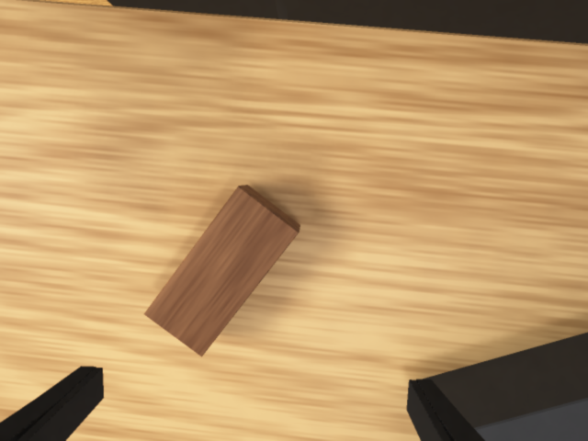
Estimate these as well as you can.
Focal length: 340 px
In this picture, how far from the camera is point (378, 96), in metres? 0.217 m
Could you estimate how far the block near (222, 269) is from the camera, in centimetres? 20.2 cm
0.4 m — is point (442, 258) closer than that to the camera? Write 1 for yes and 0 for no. 1
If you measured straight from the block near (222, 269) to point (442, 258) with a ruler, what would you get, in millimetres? 143 mm
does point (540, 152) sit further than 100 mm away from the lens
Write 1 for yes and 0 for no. 1
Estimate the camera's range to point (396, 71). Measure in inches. 8.4 in
